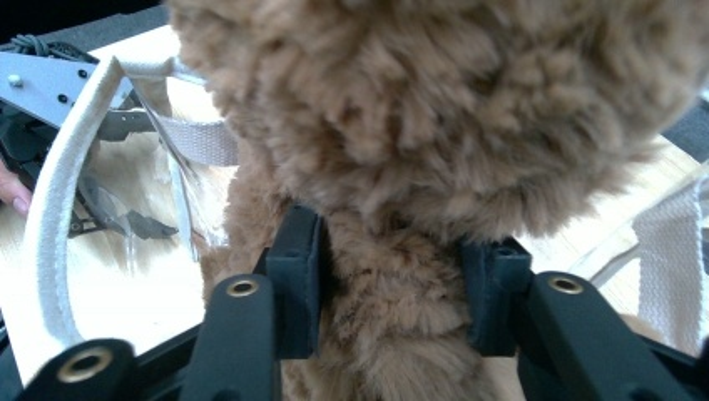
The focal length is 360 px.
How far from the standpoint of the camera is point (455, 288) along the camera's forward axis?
77mm

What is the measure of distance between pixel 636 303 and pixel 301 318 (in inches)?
13.53

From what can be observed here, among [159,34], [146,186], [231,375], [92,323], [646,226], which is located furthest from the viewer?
[159,34]

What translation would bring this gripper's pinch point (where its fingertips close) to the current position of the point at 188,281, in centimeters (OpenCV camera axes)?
(-14.3, 5.9, 18.0)

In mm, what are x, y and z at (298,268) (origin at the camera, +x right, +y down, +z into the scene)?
(-11, 13, 70)

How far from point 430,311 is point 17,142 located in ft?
0.919

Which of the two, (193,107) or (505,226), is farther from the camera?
(193,107)

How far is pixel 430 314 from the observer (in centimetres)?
7.5

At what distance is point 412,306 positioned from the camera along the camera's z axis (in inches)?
2.95

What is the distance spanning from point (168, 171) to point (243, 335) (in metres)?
0.328

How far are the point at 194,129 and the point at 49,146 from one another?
15.9 cm

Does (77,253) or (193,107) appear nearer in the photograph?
(77,253)

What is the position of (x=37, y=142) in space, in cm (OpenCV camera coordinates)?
(-20.7, -3.7, 23.6)

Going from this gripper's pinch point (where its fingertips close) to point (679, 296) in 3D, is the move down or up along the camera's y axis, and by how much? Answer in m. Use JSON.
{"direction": "down", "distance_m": 0.032}

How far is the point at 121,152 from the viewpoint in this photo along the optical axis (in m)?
0.345

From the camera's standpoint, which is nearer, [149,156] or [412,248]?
[412,248]

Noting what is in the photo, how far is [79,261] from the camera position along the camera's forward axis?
0.290 metres

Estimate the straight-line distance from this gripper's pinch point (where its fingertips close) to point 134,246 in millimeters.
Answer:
271

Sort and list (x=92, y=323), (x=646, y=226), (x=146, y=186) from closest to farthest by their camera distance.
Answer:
1. (x=646, y=226)
2. (x=92, y=323)
3. (x=146, y=186)

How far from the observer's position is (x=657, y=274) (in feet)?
0.510

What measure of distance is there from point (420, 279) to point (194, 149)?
0.425 ft

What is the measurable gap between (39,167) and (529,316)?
296mm

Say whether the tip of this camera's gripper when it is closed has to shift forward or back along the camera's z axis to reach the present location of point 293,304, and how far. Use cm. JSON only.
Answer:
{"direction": "back", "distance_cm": 4.1}

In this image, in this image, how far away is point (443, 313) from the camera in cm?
7.5

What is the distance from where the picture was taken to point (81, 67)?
22.0 centimetres

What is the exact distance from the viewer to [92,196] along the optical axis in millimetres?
262

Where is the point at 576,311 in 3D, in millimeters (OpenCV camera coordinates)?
(37, 19, 61)
